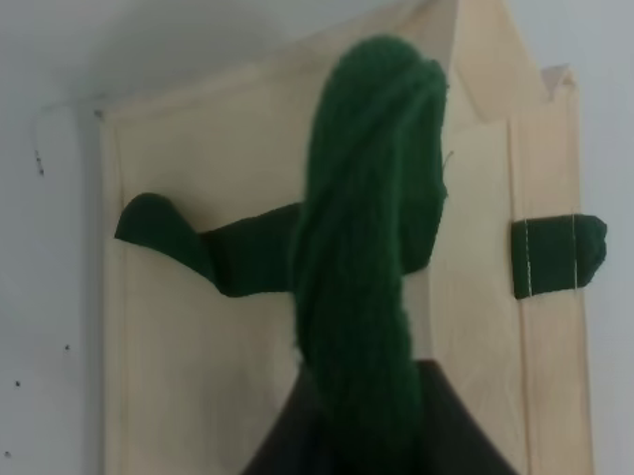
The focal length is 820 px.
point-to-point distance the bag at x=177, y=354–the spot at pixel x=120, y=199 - 9.3 centimeters.
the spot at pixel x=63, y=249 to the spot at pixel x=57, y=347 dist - 5.4 centimeters.
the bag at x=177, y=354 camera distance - 45.0 centimeters.
